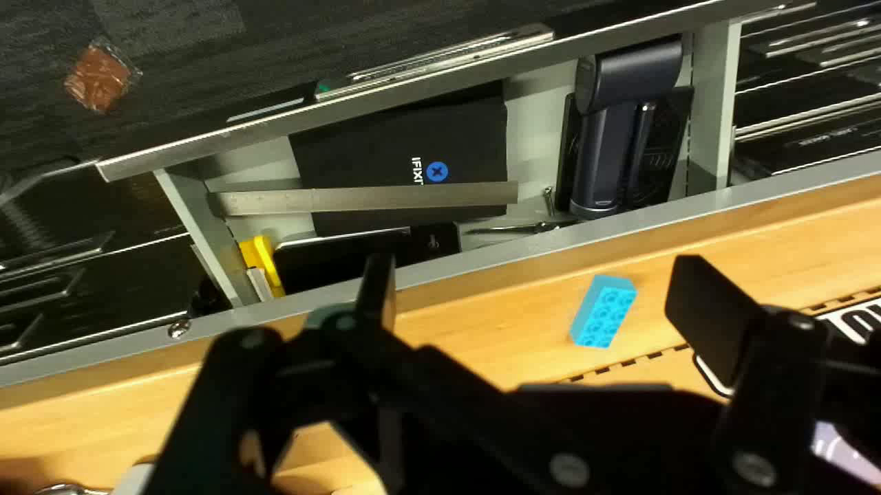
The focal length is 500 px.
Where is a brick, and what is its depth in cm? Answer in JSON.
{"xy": [602, 313], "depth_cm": 45.2}
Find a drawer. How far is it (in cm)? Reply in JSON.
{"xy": [262, 134], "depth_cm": 44.9}
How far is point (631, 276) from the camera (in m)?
0.459
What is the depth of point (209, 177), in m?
0.513
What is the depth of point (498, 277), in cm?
46.8
